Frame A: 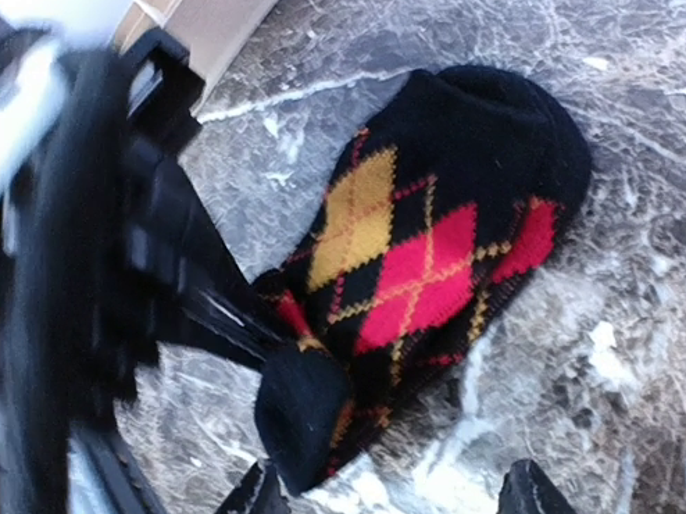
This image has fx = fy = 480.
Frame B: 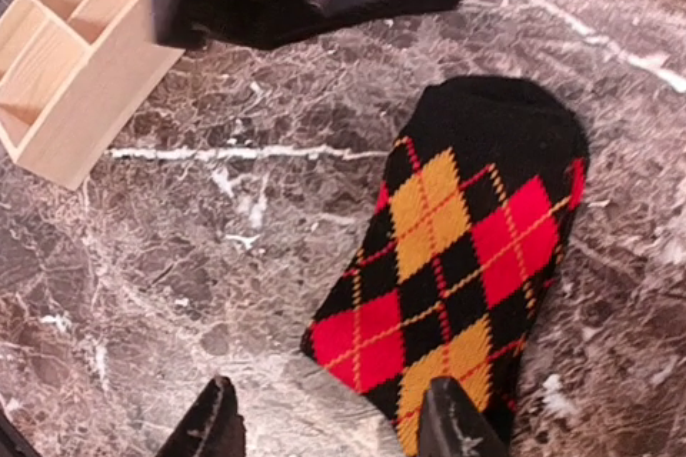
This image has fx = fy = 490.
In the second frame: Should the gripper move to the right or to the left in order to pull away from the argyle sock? left
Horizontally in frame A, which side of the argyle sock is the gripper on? left
